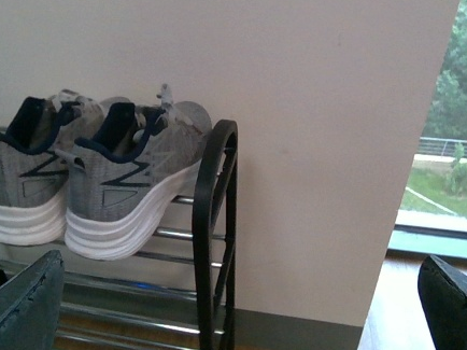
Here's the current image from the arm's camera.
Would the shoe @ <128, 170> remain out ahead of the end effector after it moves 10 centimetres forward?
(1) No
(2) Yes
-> 2
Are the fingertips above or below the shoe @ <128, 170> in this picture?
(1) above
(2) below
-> 2
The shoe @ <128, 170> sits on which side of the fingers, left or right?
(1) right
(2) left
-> 2
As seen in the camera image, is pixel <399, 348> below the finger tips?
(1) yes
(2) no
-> 1
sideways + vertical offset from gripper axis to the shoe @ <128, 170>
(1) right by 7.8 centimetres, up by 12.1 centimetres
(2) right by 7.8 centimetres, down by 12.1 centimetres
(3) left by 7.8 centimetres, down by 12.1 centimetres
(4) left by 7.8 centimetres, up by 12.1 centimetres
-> 3
